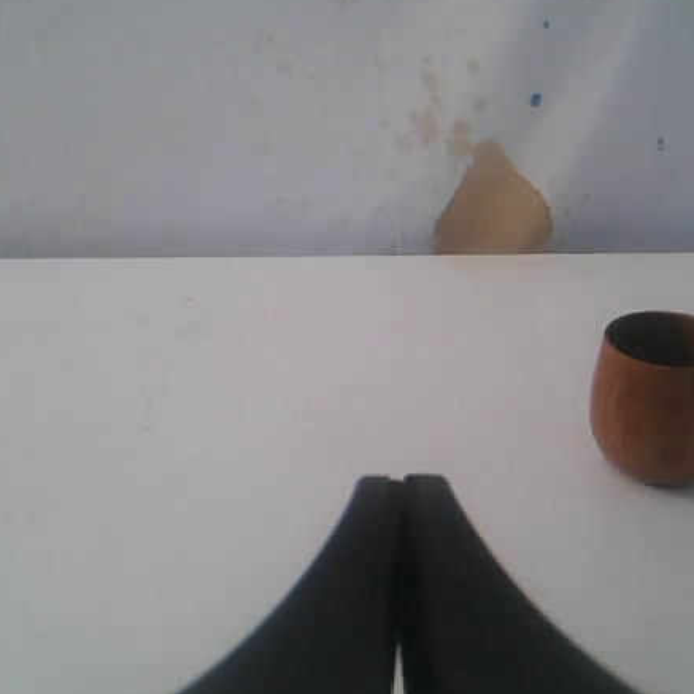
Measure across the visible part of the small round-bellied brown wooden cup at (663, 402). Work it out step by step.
Physical span ≈ 9.2 cm
Edges: (663, 312), (663, 485)
Span in pixels = 485 − 312 = 173 px
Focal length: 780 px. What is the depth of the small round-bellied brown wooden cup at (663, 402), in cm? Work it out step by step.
Distance = focal length × physical span ÷ span in pixels = 780 × 9.2 ÷ 173 = 41.5 cm
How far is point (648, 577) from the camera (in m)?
0.365
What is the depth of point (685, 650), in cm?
33.3
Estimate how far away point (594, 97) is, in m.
0.628
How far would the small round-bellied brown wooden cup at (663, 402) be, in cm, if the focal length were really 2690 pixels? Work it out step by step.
Distance = focal length × physical span ÷ span in pixels = 2690 × 9.2 ÷ 173 = 143.1 cm
